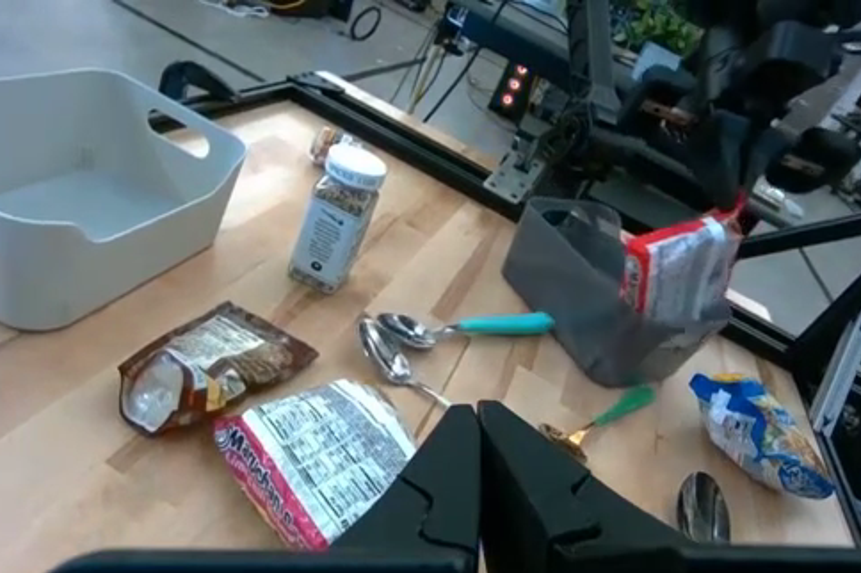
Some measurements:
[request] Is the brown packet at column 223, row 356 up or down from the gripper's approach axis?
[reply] The gripper should go down.
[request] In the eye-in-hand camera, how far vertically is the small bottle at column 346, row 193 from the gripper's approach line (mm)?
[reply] Roughly 4mm up.
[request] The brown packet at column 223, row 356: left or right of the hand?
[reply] Left, I think.
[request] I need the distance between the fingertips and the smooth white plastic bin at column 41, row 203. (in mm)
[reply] It measures 425mm.
